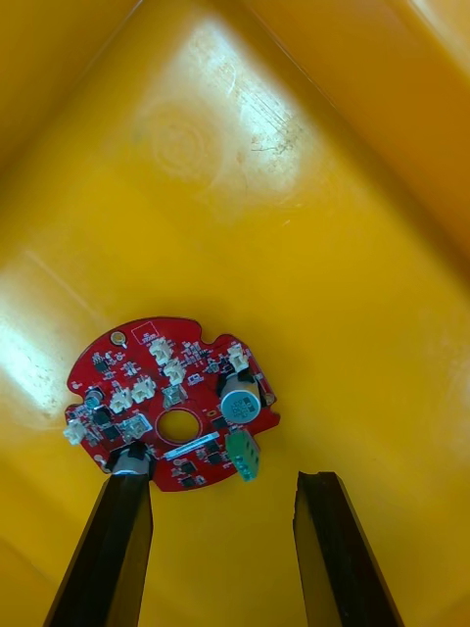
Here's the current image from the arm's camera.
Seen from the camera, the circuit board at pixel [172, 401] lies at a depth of 16.9 cm.
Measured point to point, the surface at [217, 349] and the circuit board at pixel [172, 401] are 3.2 cm apart.
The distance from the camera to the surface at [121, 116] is 15.5 cm.
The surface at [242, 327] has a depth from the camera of 17.1 cm.
